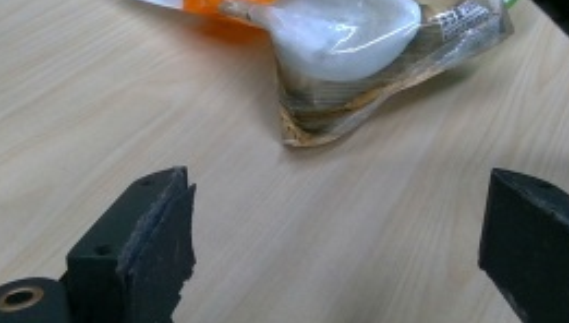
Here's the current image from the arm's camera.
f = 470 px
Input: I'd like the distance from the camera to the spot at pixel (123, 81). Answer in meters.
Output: 0.260m or so.
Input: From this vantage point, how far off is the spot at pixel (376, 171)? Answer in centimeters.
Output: 22.5cm, roughly.
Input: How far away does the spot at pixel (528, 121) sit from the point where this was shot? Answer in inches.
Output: Roughly 10.0in from the viewpoint.
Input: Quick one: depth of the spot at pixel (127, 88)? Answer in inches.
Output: Estimated at 10.1in.
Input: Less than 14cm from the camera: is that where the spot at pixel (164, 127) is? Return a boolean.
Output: false
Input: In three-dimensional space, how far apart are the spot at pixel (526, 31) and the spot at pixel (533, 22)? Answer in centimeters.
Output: It's about 1.4cm.
